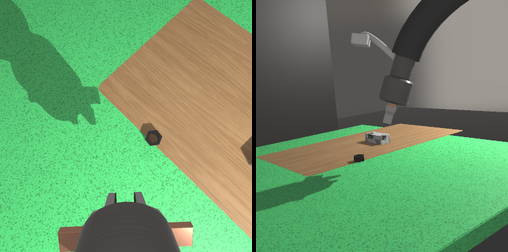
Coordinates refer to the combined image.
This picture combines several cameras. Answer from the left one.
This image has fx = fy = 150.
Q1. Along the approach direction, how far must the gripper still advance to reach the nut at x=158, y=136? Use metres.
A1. roughly 0.108 metres

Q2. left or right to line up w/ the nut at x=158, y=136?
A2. right

